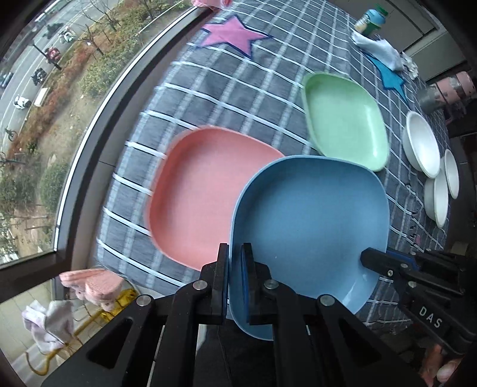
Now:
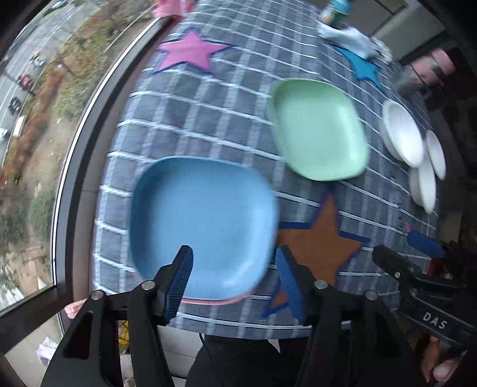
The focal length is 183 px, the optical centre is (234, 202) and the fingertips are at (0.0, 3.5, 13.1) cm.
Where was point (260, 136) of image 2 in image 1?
[291, 119]
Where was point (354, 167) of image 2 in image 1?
[375, 163]
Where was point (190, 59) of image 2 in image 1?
[231, 41]
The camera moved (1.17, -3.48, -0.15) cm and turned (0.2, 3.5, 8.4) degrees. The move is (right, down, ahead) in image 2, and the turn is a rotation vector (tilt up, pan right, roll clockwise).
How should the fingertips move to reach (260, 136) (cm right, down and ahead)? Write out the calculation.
Same point in image 1: (291, 119)
Lens distortion: too large to triangulate
Estimated depth ≈ 22.4 cm
Right of the camera ≈ 3.5 cm
Down from the camera ≈ -8.5 cm
From the fingertips = (right, down, depth) − fingertips = (3.5, -8.5, 22.4) − (0.0, 3.5, 13.1) = (3.5, -12.0, 9.3) cm
Between the fingers? no
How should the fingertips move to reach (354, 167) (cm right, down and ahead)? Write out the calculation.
Same point in image 1: (375, 163)
Lens distortion: too large to triangulate
Estimated depth ≈ 22.0 cm
Right of the camera ≈ 17.4 cm
Down from the camera ≈ -5.0 cm
From the fingertips = (right, down, depth) − fingertips = (17.4, -5.0, 22.0) − (0.0, 3.5, 13.1) = (17.4, -8.5, 8.9) cm
Between the fingers? no
